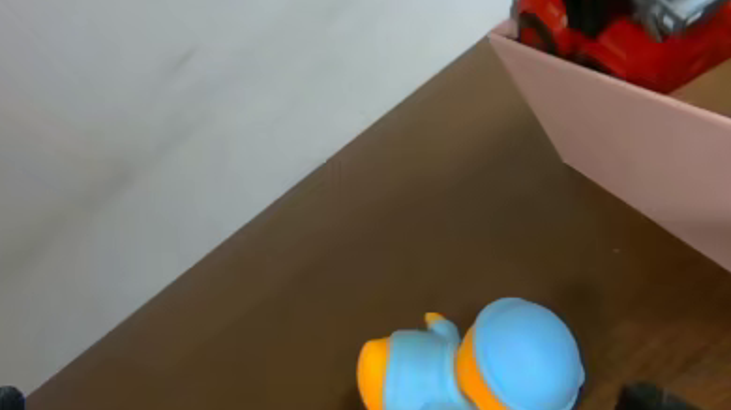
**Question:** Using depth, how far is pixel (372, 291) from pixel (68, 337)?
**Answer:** 41.5 cm

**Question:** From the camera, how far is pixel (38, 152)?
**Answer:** 57.0 cm

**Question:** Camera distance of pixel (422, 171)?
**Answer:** 50.4 cm

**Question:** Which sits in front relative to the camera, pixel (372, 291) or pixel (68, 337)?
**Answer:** pixel (372, 291)

